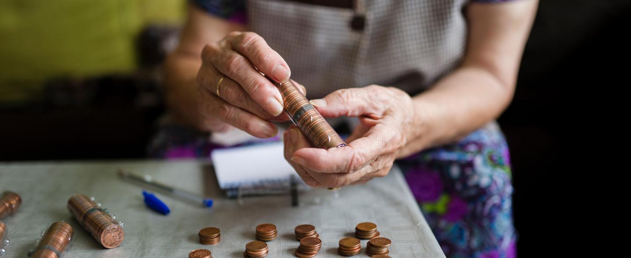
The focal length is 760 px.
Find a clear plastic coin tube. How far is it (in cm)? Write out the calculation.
Position in the image: (308, 117)
Opposite edges: (268, 78), (334, 147)
Size in the image = √((334 - 268)² + (147 - 78)²) = 95 px
Actual size ≈ 8.1 cm
Depth = focal length × actual size / size in the image = 760 × 8.1 / 95 = 64.8 cm
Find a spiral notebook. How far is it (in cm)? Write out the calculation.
Position in the image: (252, 169)
Opposite edges: (214, 168), (293, 170)
Size in the image = √((293 - 214)² + (170 - 168)²) = 79 px
Actual size ≈ 8.1 cm
Depth = focal length × actual size / size in the image = 760 × 8.1 / 79 = 77.9 cm
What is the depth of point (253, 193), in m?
0.736
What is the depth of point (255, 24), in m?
0.912
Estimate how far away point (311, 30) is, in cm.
90.9
